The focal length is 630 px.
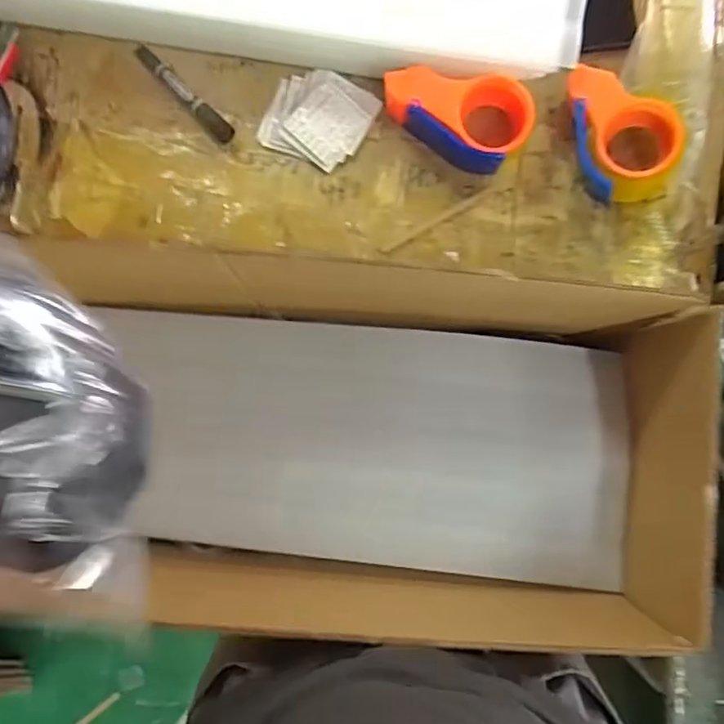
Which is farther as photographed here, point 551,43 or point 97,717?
point 97,717

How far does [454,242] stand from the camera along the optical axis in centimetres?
66.7

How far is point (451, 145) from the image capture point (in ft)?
2.20

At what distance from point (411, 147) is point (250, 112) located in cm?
18.1

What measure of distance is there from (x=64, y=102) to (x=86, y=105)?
23 millimetres

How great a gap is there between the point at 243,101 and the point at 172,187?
0.405 feet

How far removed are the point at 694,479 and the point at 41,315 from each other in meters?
0.52

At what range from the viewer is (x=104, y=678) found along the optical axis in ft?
4.41

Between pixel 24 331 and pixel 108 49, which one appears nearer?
pixel 24 331

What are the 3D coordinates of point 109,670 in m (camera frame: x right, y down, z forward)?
(-0.539, 0.657, 1.340)

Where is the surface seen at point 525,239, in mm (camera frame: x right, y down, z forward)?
(176, -132, 677)

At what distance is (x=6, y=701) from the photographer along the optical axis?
4.350ft

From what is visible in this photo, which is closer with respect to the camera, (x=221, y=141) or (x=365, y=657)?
(x=365, y=657)

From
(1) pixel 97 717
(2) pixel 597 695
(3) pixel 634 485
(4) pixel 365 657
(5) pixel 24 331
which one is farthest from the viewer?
(1) pixel 97 717

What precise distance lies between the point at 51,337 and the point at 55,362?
13mm

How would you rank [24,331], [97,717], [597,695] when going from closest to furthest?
[24,331]
[597,695]
[97,717]

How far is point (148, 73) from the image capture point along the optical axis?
0.69 meters

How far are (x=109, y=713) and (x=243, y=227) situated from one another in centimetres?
119.3

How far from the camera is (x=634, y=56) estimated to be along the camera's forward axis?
2.199 ft

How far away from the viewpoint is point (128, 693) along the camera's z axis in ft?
4.44

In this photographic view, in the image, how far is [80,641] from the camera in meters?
1.33

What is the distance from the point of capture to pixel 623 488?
0.67 m

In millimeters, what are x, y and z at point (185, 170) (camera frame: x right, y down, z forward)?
(-191, -208, 684)
